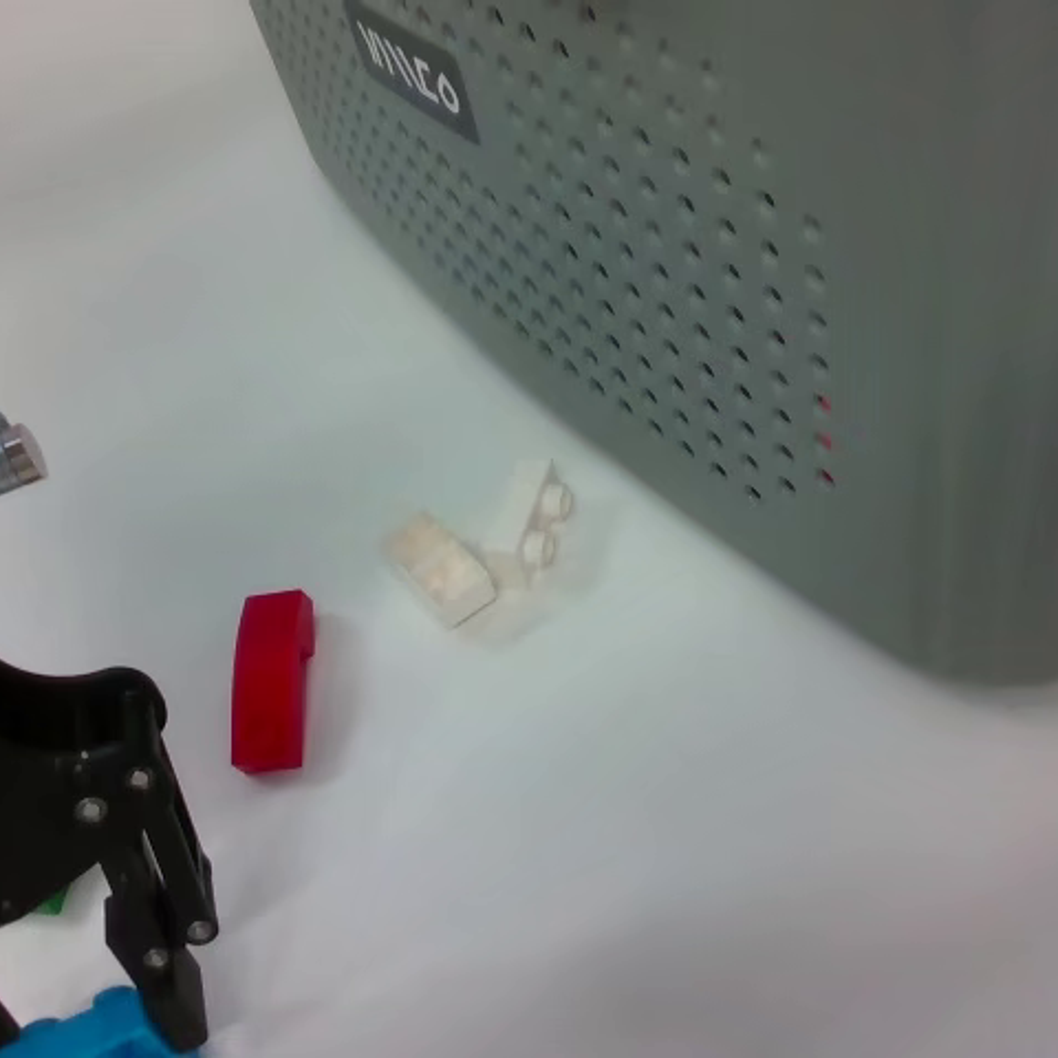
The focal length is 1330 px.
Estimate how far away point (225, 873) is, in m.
0.308
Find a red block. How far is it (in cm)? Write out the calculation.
Position in the image: (272, 682)
Endpoints: (265, 773), (279, 591)
Size in the image = sqrt((279 - 265)^2 + (773 - 591)^2) = 183 px
True size: about 4.7 cm
Distance = focal length * true size / size in the image = 1330 * 4.7 / 183 = 34.2 cm
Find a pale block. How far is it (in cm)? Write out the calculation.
Position in the image: (441, 569)
Endpoints: (416, 591), (467, 546)
Size in the image = sqrt((467 - 416)^2 + (591 - 546)^2) = 68 px
True size: about 1.7 cm
Distance = focal length * true size / size in the image = 1330 * 1.7 / 68 = 33.2 cm
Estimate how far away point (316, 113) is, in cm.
40.9
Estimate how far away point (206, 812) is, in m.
0.319
